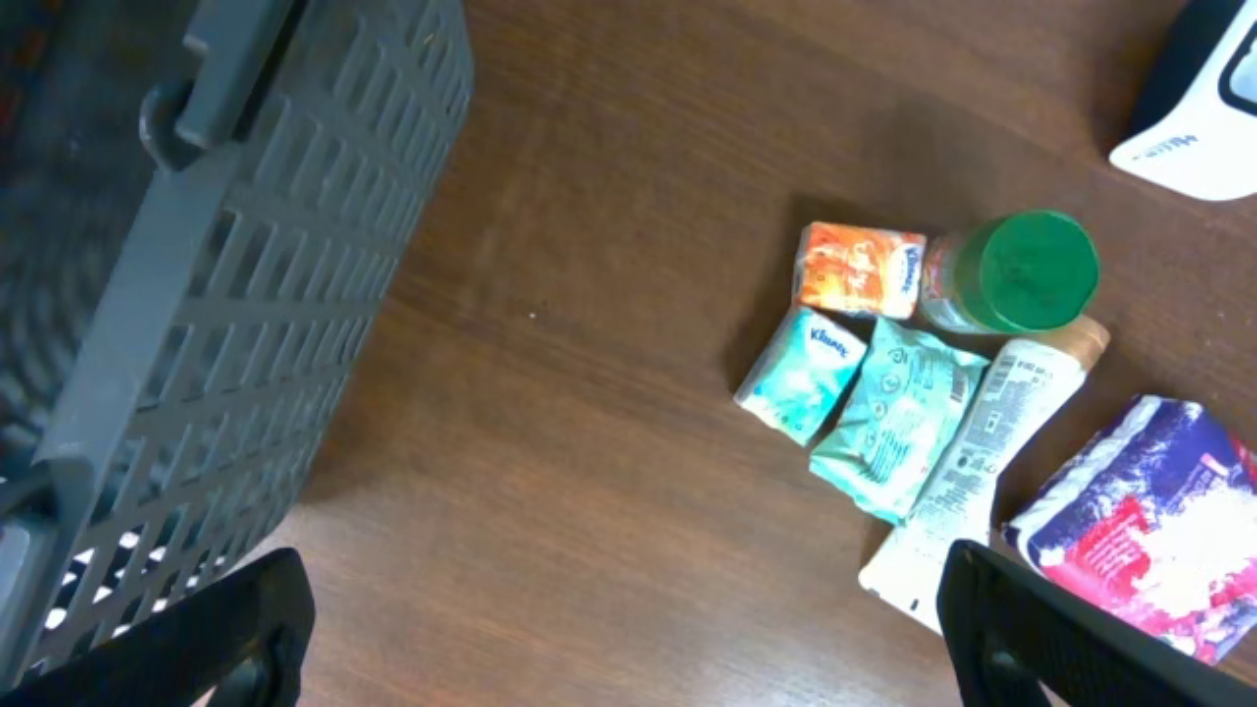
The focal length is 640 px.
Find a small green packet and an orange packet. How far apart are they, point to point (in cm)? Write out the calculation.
Small green packet: at (878, 452), depth ~ 38.5 cm
Orange packet: at (857, 266), depth ~ 39.6 cm
Gap across the image ~ 11.5 cm
Depth gap = 39.6 - 38.5 = 1.1 cm
Distance = sqrt(gap across the image**2 + depth gap**2) = sqrt(11.5**2 + 1.1**2) = 11.6 cm
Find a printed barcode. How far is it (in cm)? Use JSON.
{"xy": [1002, 372], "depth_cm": 39.4}
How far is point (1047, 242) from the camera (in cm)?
33.8
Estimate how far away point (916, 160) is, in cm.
42.2
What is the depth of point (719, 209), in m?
0.42
